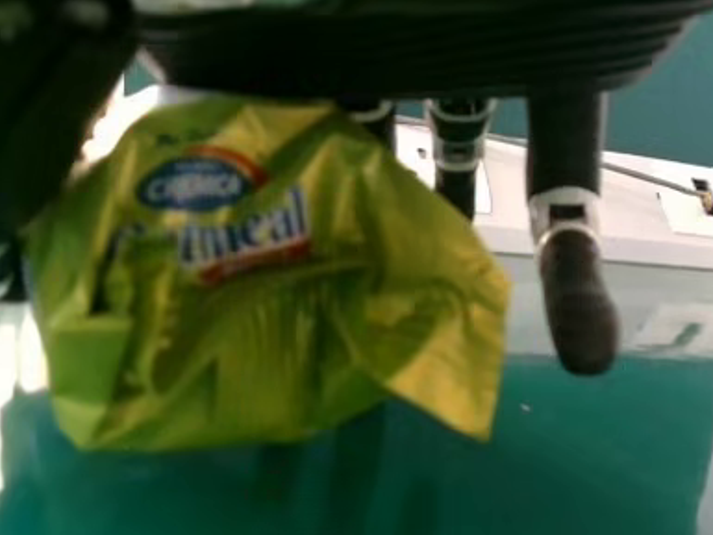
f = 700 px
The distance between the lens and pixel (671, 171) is 0.61 meters.
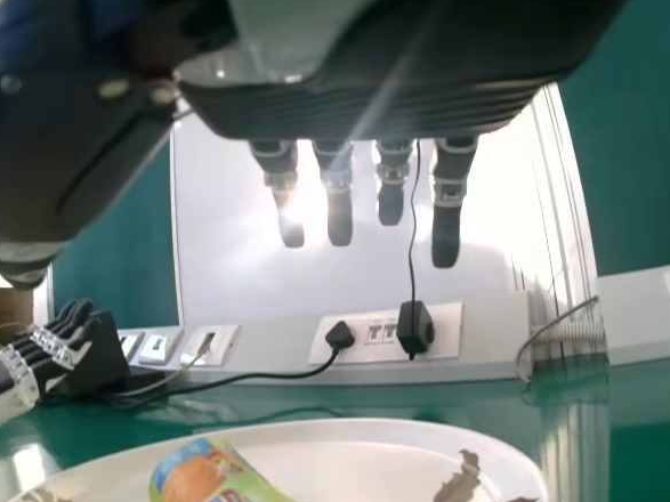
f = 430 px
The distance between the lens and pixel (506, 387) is 0.43 meters.
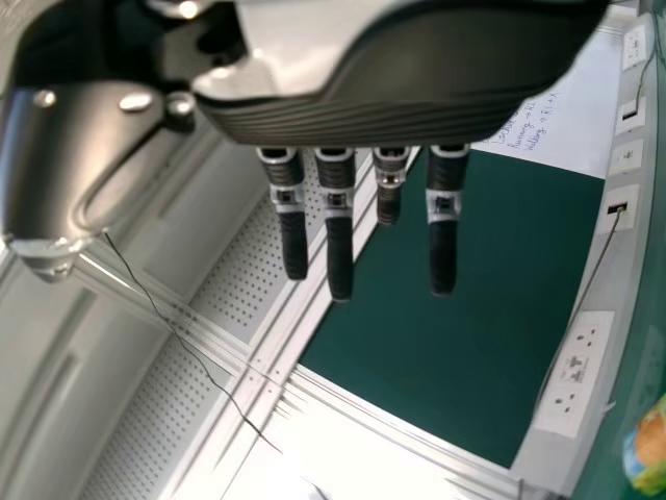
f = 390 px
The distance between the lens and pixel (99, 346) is 0.76 meters.
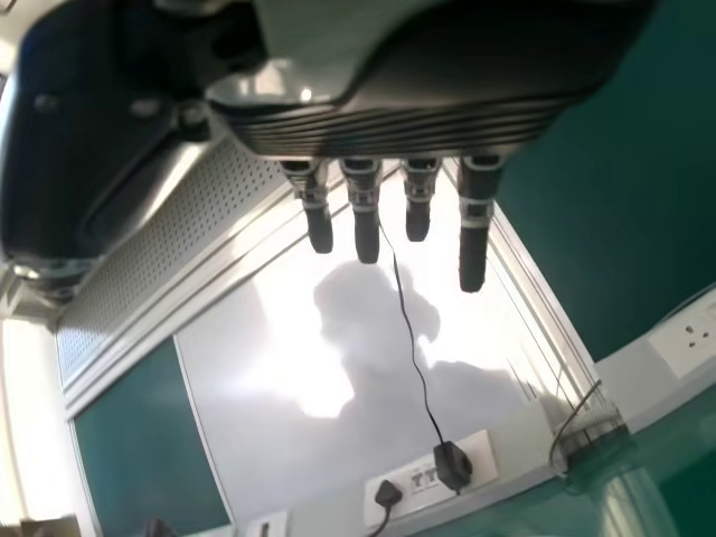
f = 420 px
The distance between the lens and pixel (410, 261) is 0.73 meters.
